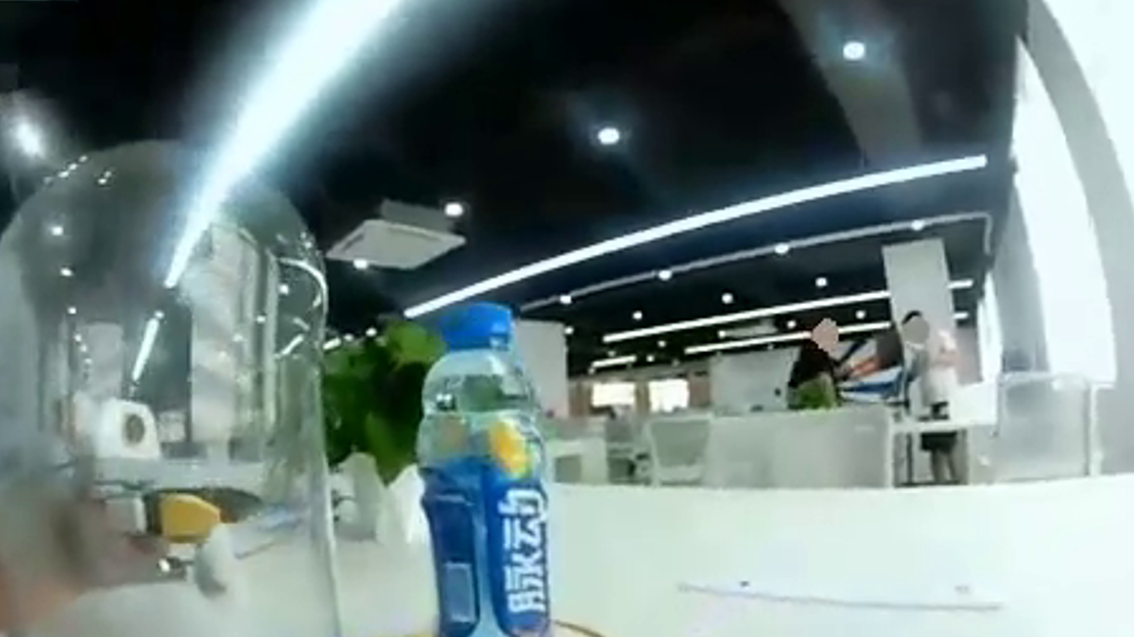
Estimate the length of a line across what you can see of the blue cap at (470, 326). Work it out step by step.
Actual span ≈ 3.9 cm
Edges: (440, 329), (511, 324)
Span in the image = sqrt((511 - 440)^2 + (329 - 324)^2) = 71 px
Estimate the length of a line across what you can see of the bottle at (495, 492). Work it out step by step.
Actual span ≈ 6.2 cm
Edges: (426, 501), (544, 487)
Span in the image = sqrt((544 - 426)^2 + (501 - 487)^2) = 119 px
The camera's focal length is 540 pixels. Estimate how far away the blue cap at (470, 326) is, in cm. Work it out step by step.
Distance from the camera = focal length * actual span / span in the image = 540 * 3.9 / 71 = 29.7 cm
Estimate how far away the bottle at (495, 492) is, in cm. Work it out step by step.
Distance from the camera = focal length * actual span / span in the image = 540 * 6.2 / 119 = 28.1 cm
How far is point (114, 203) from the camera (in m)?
0.14
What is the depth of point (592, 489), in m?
1.27
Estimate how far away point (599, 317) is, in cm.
538.8
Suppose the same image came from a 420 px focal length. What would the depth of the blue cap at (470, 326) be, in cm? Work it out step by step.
Distance from the camera = focal length * actual span / span in the image = 420 * 3.9 / 71 = 23.1 cm
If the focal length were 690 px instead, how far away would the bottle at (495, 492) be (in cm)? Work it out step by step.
Distance from the camera = focal length * actual span / span in the image = 690 * 6.2 / 119 = 35.9 cm
